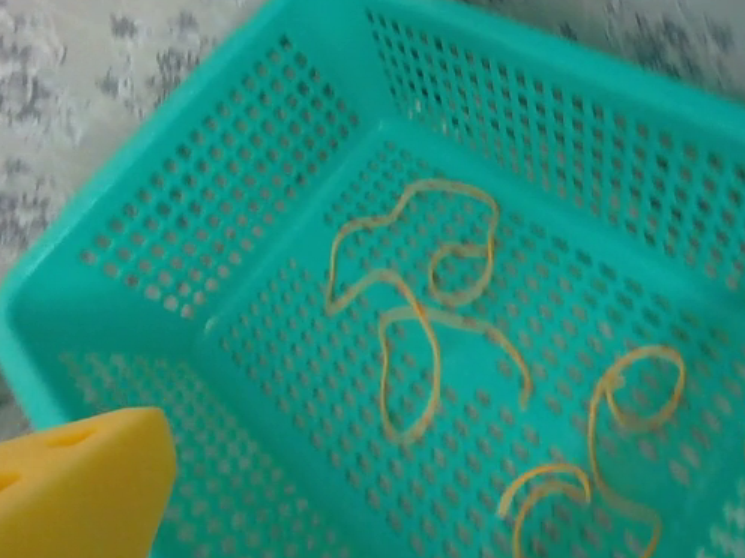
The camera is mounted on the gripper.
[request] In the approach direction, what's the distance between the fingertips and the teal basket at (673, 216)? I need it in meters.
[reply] 0.170 meters.
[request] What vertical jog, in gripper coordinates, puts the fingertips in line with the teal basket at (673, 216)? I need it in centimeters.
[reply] 4.5 centimeters down.
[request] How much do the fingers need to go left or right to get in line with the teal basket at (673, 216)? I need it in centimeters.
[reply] 10.0 centimeters to the right.
